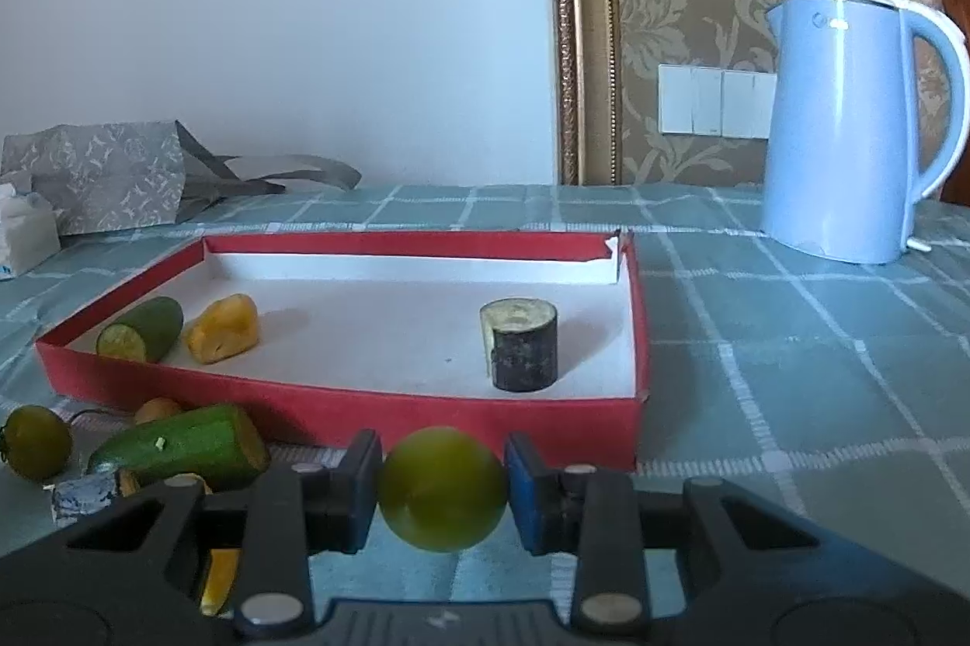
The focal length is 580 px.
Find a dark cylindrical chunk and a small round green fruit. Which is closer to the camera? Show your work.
Dark cylindrical chunk: at (526, 354), depth ≈ 25.8 cm
Small round green fruit: at (36, 441), depth ≈ 21.2 cm
Depths: 21.2 < 25.8
Closer to the camera: small round green fruit
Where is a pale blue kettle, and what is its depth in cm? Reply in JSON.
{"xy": [848, 121], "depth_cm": 37.9}
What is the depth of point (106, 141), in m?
0.57
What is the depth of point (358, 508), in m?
0.10
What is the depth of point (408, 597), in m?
0.17
